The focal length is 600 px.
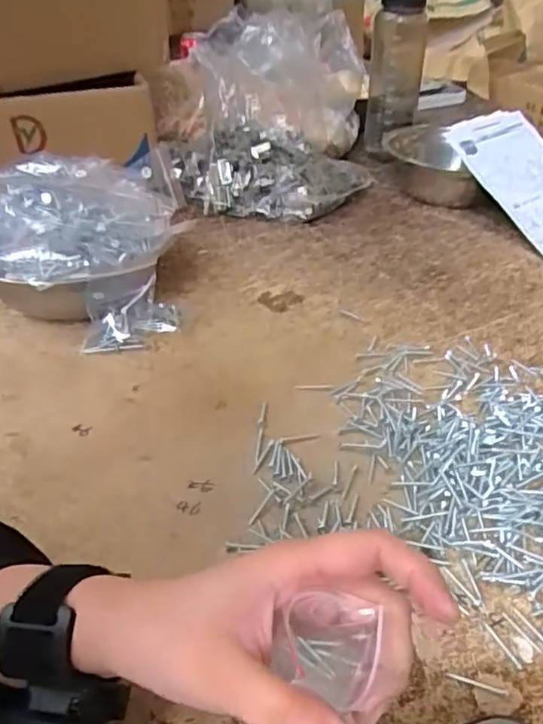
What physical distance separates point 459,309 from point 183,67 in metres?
0.684

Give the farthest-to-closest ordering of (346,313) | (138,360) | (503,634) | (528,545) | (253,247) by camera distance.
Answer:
1. (253,247)
2. (346,313)
3. (138,360)
4. (528,545)
5. (503,634)

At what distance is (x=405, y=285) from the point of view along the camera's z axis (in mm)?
691

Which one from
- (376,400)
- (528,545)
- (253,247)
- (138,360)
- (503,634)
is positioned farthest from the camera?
(253,247)

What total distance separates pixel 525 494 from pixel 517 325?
0.849 feet

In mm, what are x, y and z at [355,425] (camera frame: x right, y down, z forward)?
(70, 53, 486)

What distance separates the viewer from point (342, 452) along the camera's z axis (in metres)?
0.464

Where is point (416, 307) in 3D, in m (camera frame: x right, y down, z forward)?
(0.159, -0.057, 0.654)

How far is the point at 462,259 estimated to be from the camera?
74.2 cm

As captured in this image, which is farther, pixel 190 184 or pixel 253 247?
pixel 190 184

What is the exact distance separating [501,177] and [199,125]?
1.519 ft

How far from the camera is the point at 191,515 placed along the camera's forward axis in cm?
41.7

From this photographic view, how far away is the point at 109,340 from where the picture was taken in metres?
0.579

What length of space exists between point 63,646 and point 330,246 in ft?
2.011

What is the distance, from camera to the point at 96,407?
0.510 meters

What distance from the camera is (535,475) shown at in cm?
43.4

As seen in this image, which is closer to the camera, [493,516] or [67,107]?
[493,516]

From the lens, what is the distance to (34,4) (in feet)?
2.828

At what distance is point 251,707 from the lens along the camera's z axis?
19.6cm

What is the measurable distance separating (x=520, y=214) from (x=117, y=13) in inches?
22.51

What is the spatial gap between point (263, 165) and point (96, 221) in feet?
1.004

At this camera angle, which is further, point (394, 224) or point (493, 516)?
point (394, 224)

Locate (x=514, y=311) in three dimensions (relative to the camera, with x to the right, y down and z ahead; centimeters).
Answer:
(26.4, -5.4, 64.7)
